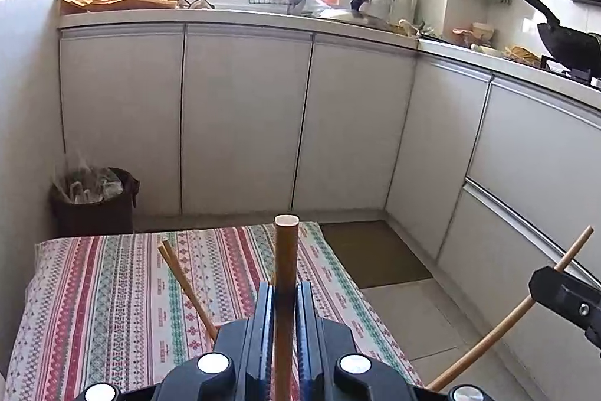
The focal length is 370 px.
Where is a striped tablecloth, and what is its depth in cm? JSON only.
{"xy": [98, 290], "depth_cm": 56.0}
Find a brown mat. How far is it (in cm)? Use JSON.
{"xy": [370, 252], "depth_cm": 133.2}
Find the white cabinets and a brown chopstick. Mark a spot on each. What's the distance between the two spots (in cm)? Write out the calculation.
White cabinets: at (245, 119), depth ≈ 115.3 cm
Brown chopstick: at (285, 248), depth ≈ 11.3 cm
Gap across the image ≈ 31.9 cm
Depth gap = 115.3 - 11.3 = 104.0 cm
Straight-line distance = sqrt(gap across the image^2 + depth gap^2) = sqrt(31.9^2 + 104.0^2) = 108.8 cm
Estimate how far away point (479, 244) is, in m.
0.965
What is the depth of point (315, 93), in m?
1.171
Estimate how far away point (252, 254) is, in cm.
72.1
